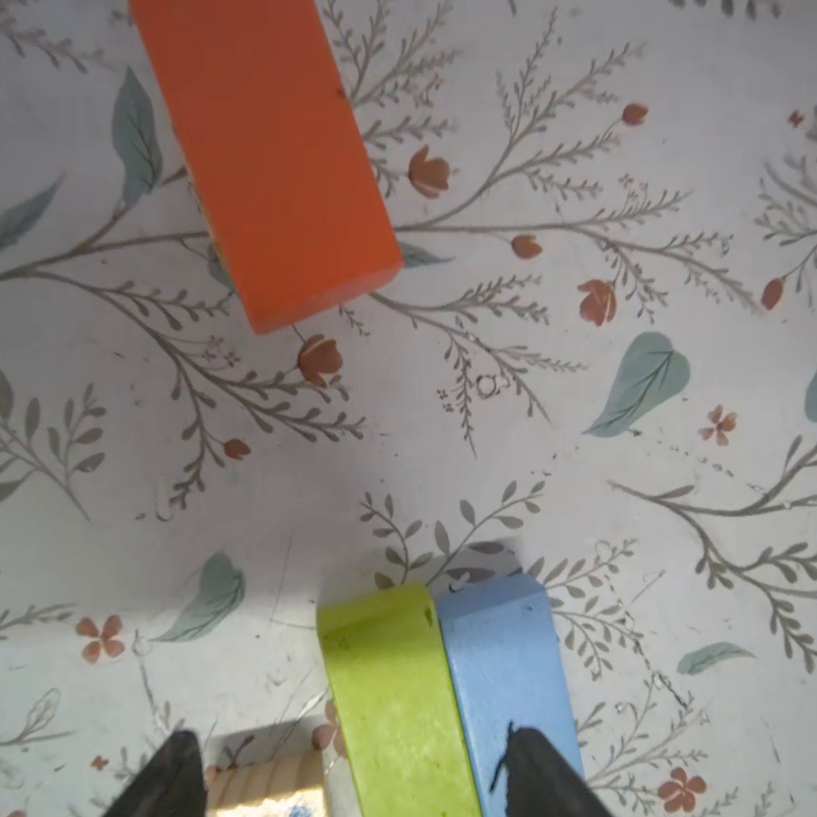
To bring the camera into contact with one of the orange-red block seen at (241,56) or the cube seen at (500,636), which needs more travel? the cube
Slicing the image top to bottom at a point between the tan block seen at (267,801) and the cube seen at (500,636), would the tan block seen at (267,801) be in the right or left half? left
If x-coordinates increased from the right edge toward the left edge, would the orange-red block seen at (241,56) have a lower x-coordinate than the green block seen at (381,633)? no
If a waterline drawn on the image rose steadily from its bottom edge, which of the orange-red block seen at (241,56) or the cube seen at (500,636) would it reach last? the orange-red block
If the robot must leave behind whichever item appears nearer the bottom of the photo, which of the orange-red block seen at (241,56) or the tan block seen at (267,801) does it take? the orange-red block
Suppose a detector swapped the horizontal pixel positions of the orange-red block seen at (241,56) and the cube seen at (500,636), with x growing rightward. Would the x-value it gives the orange-red block seen at (241,56) be too small or too large? too large
